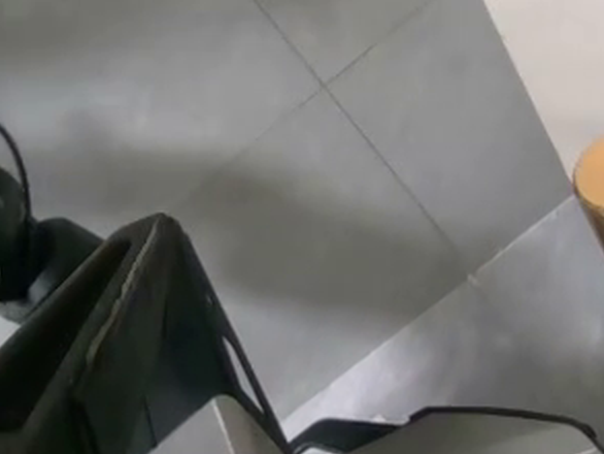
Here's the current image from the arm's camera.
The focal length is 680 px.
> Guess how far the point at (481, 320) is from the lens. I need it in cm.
108.1cm.
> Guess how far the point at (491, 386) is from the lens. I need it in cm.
102.3cm.
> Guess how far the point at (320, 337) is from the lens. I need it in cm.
106.1cm.
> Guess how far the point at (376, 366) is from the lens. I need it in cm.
120.1cm.
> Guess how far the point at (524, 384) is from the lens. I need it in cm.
98.4cm.
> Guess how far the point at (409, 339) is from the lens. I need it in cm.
117.1cm.
